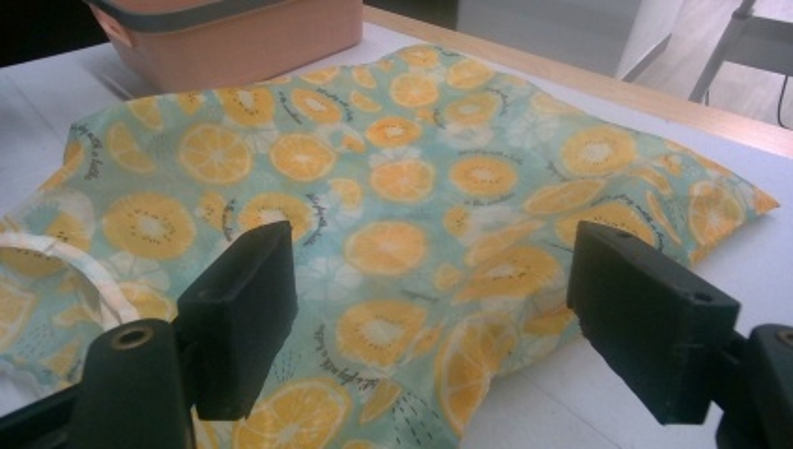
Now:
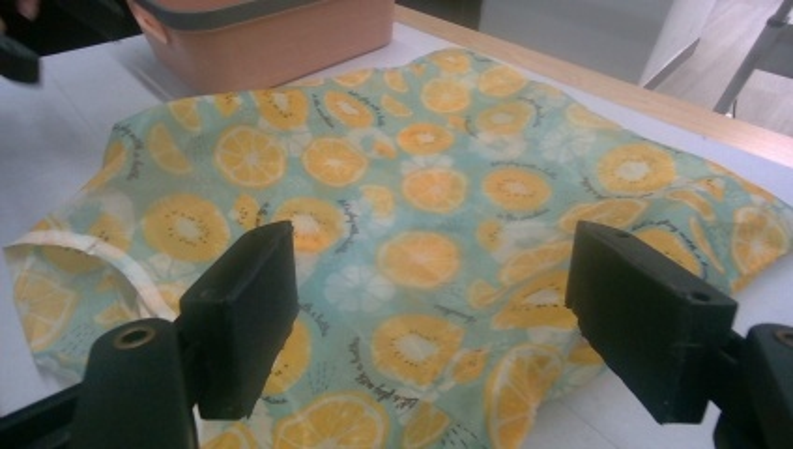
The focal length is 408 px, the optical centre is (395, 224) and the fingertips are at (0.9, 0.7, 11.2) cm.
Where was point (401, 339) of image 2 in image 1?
[366, 324]
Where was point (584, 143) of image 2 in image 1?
[548, 128]
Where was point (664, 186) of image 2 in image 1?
[625, 165]
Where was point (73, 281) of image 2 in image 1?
[33, 284]
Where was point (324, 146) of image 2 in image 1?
[292, 142]
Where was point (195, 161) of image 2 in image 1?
[158, 160]
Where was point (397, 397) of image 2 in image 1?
[360, 379]
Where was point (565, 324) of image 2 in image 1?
[518, 293]
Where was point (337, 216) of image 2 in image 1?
[305, 209]
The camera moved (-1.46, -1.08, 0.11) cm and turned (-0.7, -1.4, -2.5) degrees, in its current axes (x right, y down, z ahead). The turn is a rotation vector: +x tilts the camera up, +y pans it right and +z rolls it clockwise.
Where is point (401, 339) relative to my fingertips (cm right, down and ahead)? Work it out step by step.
Match in image 1: (366, 324)
Lens distortion: small
With the camera's turn undone = (366, 324) rotated by (0.7, 1.4, 2.5) degrees = (372, 317)
Parallax in x = 372 - 401 = -29 px
Pixels from centre = 372 - 395 = -23 px
Depth = (focal length × move right - pixels from centre × move ahead) / parallax = (408 × (-1.46) - (-23) × 0.11) / (-29) = (-595.68 - (-2.53)) / (-29) = -593.15 / (-29) = 20.5 cm
Right of the camera = (x - centre x) × depth / focal length = (401 - 395) × 20.5 / 408 = 0.3 cm
Down from the camera = (y - centre y) × depth / focal length = (339 - 224) × 20.5 / 408 = 5.8 cm
From the fingertips = (right, down, depth) - fingertips = (0.3, 5.8, 20.5) - (0.9, 0.7, 11.2) = (-0.6, 5.1, 9.3) cm
Between the fingers? no
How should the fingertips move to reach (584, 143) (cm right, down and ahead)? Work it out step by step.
Match in image 1: (548, 128)
Lens distortion: small
With the camera's turn undone = (548, 128) rotated by (0.7, 1.4, 2.5) degrees = (564, 129)
Parallax in x = 564 - 584 = -20 px
Pixels from centre = 564 - 395 = 169 px
Depth = (focal length × move right - pixels from centre × move ahead) / parallax = (408 × (-1.46) - 169 × 0.11) / (-20) = (-595.68 - 18.59) / (-20) = -614.27 / (-20) = 30.7 cm
Right of the camera = (x - centre x) × depth / focal length = (584 - 395) × 30.7 / 408 = 14.2 cm
Down from the camera = (y - centre y) × depth / focal length = (143 - 224) × 30.7 / 408 = -6.1 cm
From the fingertips = (right, down, depth) - fingertips = (14.2, -6.1, 30.7) - (0.9, 0.7, 11.2) = (13.3, -6.8, 19.5) cm
Between the fingers? no
